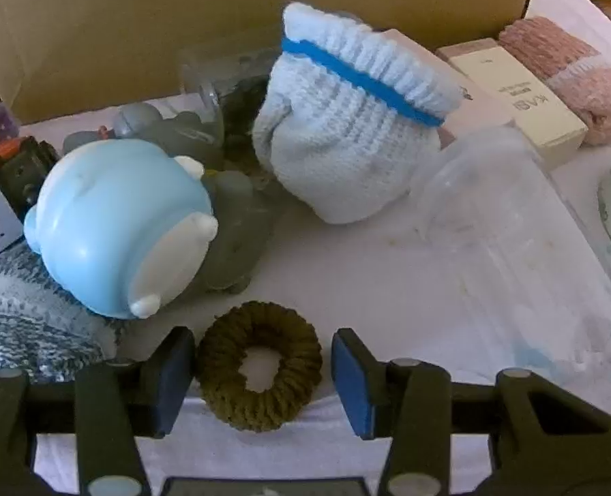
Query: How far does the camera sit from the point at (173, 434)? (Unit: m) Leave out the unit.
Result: 0.147
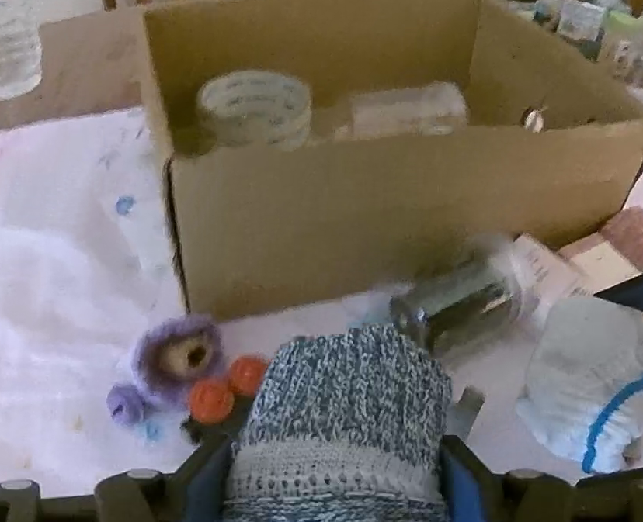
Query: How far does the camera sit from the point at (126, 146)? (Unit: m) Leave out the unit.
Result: 0.424
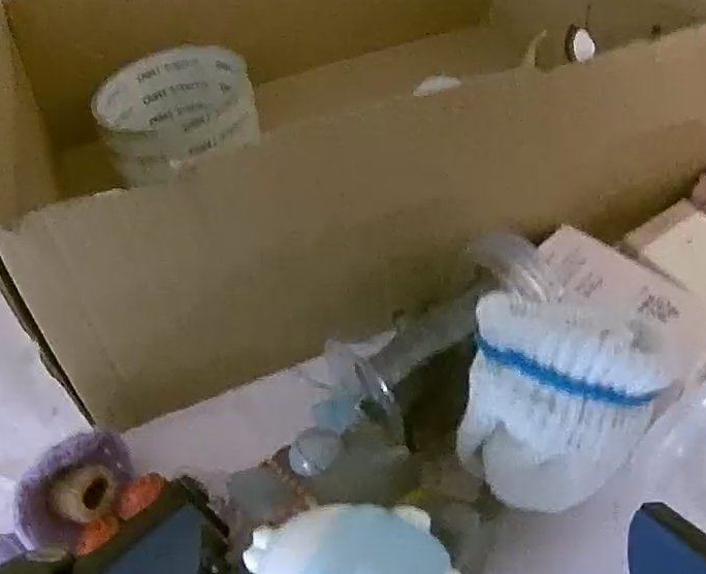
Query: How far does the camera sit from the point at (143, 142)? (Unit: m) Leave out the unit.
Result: 0.350
